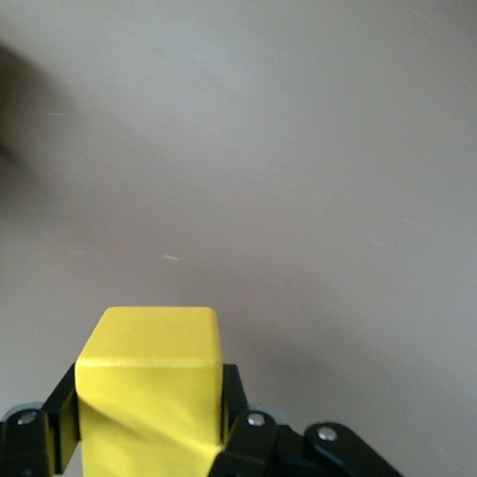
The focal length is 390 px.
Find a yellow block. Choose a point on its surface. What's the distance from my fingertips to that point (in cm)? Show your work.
Where the fingertips would meet: pixel (156, 385), depth: about 16.4 cm
Yellow block: pixel (149, 363), depth: about 13.3 cm
Forward = object depth - fingertip depth = 13.3 - 16.4 = -3.1 cm
Right of the fingertips: about 0.0 cm
Down from the fingertips: about -1.9 cm
Straight-line distance = sqrt(forward^2 + right^2 + down^2) = sqrt((-3.1)^2 + 0.0^2 + (-1.9)^2) = 3.6 cm
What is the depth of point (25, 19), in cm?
39.0
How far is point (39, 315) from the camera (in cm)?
43.9
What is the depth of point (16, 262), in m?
0.435
